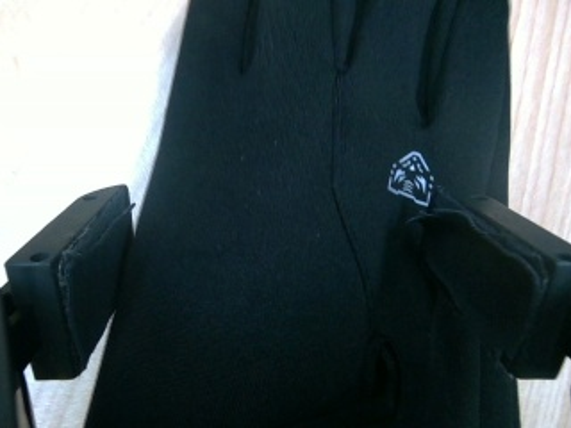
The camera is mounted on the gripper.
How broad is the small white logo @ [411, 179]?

about 1.3 centimeters

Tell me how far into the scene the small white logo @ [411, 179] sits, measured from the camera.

about 11.2 centimeters

